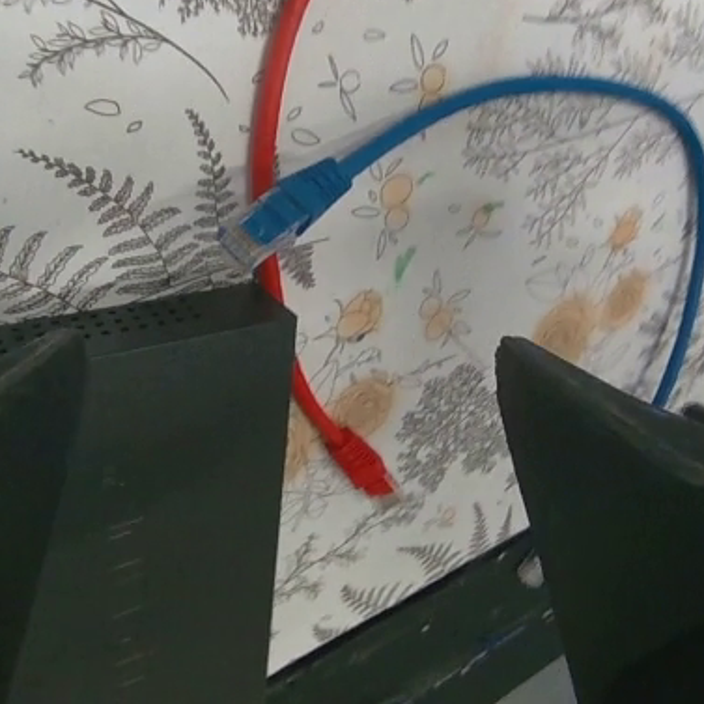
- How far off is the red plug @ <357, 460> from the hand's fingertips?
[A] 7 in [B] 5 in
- [B] 5 in
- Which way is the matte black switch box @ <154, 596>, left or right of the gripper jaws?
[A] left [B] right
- [A] left
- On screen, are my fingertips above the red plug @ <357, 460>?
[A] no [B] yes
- [B] yes
